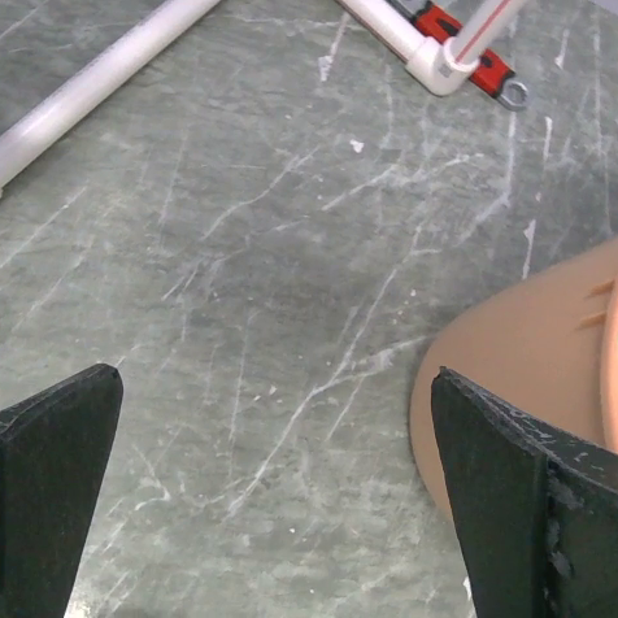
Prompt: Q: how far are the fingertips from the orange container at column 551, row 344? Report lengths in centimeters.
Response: 17.9 centimetres.

